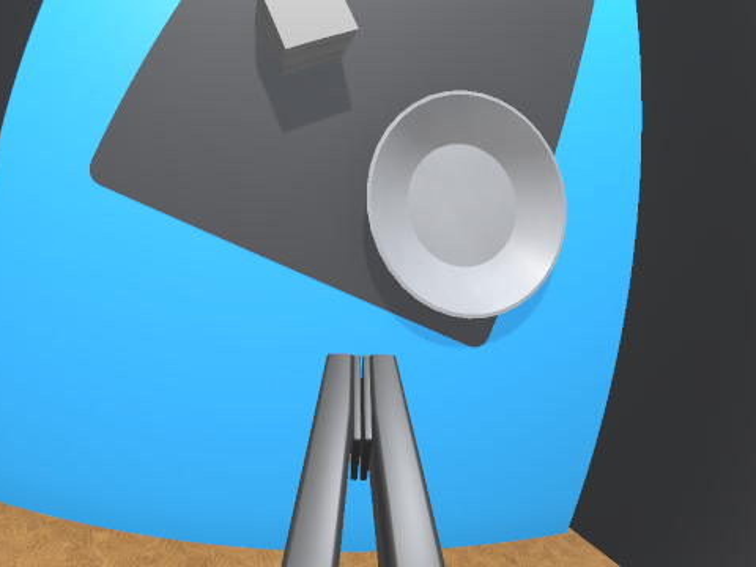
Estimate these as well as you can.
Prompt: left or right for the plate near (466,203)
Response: Right.

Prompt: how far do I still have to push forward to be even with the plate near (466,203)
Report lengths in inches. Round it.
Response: 9 in.

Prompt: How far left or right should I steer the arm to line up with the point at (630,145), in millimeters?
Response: Right: 281 mm.

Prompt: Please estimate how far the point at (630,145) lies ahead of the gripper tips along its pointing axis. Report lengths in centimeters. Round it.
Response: 32 cm.

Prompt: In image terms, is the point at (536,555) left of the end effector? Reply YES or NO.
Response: NO.

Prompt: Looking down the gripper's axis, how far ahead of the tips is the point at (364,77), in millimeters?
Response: 272 mm.

